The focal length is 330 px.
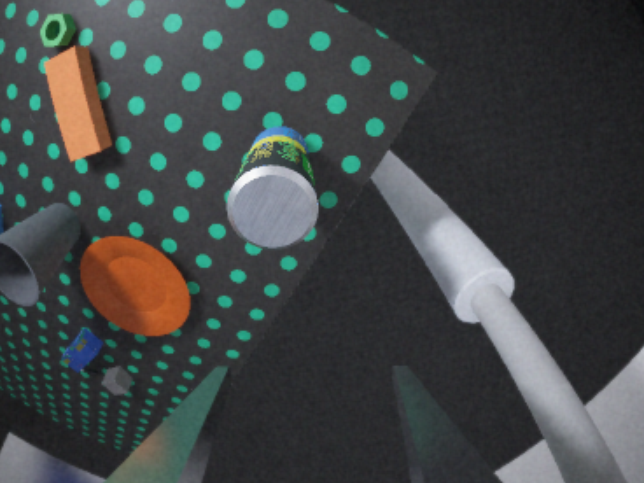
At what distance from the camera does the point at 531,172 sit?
1.284 m

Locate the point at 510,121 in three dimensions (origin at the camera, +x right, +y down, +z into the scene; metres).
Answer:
(0.777, -0.493, 1.165)

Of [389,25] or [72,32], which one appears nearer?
[72,32]

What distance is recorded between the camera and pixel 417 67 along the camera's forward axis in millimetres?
270

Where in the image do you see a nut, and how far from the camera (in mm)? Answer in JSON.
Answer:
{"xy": [51, 30], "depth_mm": 202}

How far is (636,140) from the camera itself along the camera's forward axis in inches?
48.07

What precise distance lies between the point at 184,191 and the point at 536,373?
1.271 ft

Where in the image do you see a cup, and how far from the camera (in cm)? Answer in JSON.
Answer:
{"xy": [35, 247], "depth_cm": 23.1}

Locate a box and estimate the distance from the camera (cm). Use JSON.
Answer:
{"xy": [83, 350], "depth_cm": 37.9}

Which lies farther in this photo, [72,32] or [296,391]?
[296,391]

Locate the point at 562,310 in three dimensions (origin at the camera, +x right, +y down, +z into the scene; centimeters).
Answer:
(160.0, 46.5, 178.8)

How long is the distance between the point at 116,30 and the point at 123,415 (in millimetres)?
636

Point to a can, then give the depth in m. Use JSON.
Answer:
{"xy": [275, 191], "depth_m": 0.179}

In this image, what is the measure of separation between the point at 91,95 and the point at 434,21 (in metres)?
1.152

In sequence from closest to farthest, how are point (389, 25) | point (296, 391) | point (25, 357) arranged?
point (25, 357) → point (389, 25) → point (296, 391)

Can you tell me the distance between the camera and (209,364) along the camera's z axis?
0.437 metres

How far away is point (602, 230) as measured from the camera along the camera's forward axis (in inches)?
58.86

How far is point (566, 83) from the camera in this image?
3.536ft

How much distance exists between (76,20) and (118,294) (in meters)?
0.319

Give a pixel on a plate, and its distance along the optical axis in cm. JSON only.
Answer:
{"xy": [135, 286], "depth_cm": 35.7}

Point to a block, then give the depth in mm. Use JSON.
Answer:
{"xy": [77, 102], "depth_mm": 230}

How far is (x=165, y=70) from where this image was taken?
0.251 metres

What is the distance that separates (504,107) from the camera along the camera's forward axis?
1134mm
